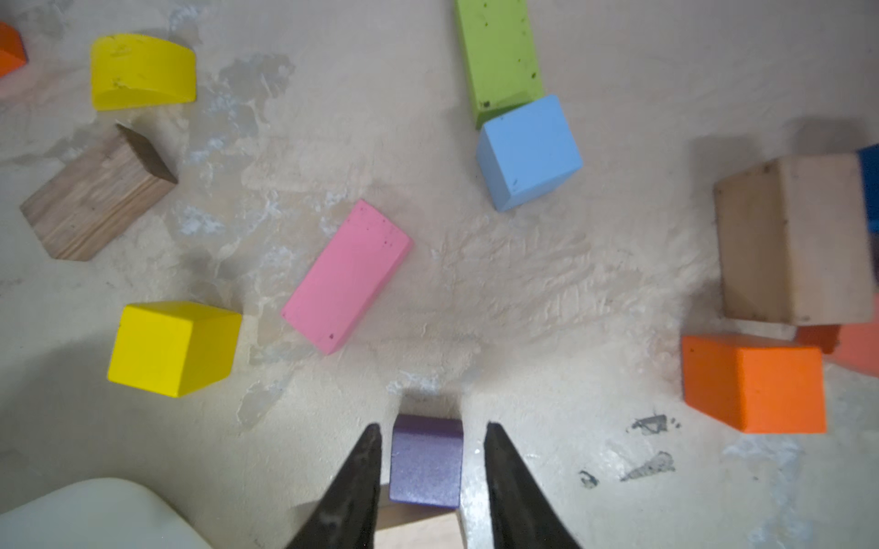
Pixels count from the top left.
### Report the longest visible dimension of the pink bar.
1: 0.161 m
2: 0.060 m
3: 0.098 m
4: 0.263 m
2

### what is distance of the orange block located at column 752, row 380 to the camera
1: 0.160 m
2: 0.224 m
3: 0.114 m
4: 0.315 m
3

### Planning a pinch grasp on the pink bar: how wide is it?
0.031 m

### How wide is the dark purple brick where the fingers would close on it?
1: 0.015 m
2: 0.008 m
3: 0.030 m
3

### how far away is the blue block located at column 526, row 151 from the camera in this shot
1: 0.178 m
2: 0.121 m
2

